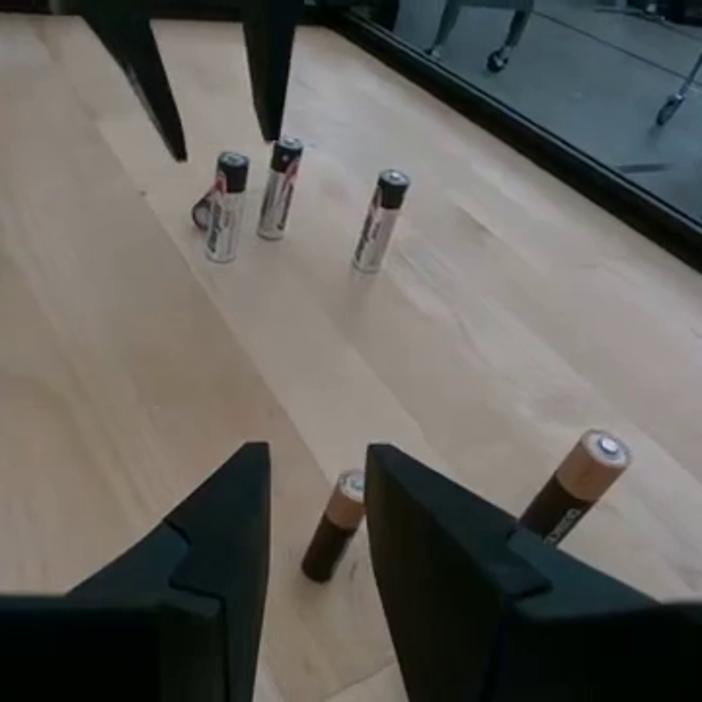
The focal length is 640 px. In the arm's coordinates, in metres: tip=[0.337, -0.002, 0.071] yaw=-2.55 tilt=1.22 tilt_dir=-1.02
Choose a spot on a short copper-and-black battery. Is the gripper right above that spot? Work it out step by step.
Short copper-and-black battery: at (330, 527)
Going straight down, the gripper lands at: (269, 666)
Gap right in the image ≈ 0.013 m
Gap up in the image ≈ 0.025 m
Image right, in the arm's axes = (cos(yaw), sin(yaw)) = (cos(-2.55), sin(-2.55)) = (-0.830, -0.558)
Image up, in the arm's axes = (-sin(yaw), cos(yaw)) = (0.558, -0.830)
Move = gap right × image right + gap up × image up = 0.013 × (-0.830, -0.558) + 0.025 × (0.558, -0.830) = (0.003, -0.028) m
Target = tip + move = (0.337, -0.002) + (0.003, -0.028) = (0.340, -0.030) m
Length of the move = √(0.003² + (-0.028)²) = 0.028 m
Lined up (within 0.02 m)? 0.028 ≥ 0.02, so no
